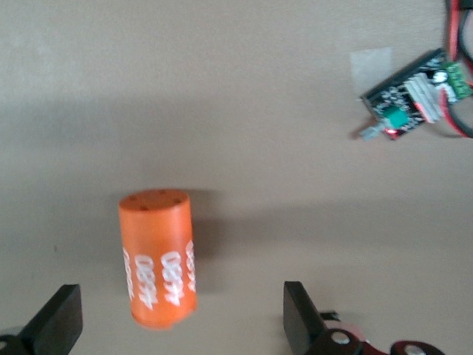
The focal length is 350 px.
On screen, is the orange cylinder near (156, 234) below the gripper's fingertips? Nope
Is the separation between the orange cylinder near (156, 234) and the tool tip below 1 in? Nope
